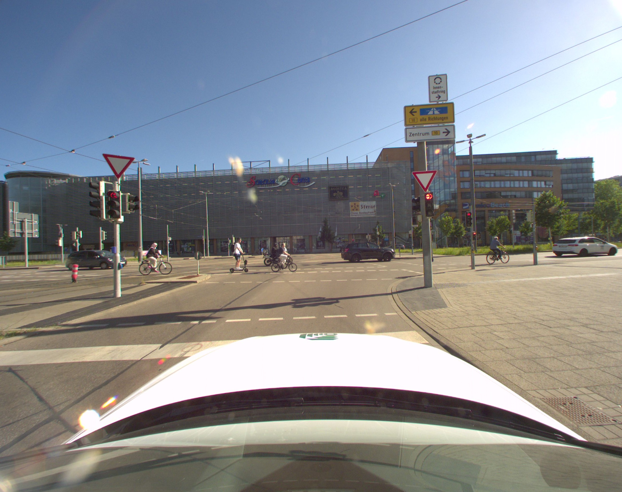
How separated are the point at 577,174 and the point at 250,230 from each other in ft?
335

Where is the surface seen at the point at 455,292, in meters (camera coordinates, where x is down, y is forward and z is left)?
(1.38, 6.74, -4.06)

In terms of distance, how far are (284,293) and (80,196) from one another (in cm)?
9149

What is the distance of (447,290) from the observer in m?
7.05

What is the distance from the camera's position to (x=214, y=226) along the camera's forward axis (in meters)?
64.1

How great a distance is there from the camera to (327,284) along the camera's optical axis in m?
9.22

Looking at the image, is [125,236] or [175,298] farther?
[125,236]

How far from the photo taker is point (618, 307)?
4.52m

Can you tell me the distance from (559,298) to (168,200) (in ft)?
252

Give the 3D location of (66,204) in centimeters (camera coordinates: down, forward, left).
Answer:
(-1199, 6984, 7463)

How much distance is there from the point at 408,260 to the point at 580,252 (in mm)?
13087

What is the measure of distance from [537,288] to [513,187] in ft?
266

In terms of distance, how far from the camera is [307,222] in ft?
206

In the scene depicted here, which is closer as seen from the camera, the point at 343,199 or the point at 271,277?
the point at 271,277

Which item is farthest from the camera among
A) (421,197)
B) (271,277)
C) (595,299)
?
(421,197)

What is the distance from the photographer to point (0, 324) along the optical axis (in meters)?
4.13

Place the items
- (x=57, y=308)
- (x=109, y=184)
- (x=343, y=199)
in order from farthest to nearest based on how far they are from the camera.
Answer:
(x=343, y=199), (x=109, y=184), (x=57, y=308)

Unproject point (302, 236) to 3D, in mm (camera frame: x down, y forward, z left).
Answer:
(-2105, 63816, 3667)

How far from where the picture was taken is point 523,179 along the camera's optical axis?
67596mm

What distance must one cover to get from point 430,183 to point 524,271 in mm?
6900

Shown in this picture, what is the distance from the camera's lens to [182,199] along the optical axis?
213 ft

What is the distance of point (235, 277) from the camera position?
11190mm

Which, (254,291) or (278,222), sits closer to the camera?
(254,291)
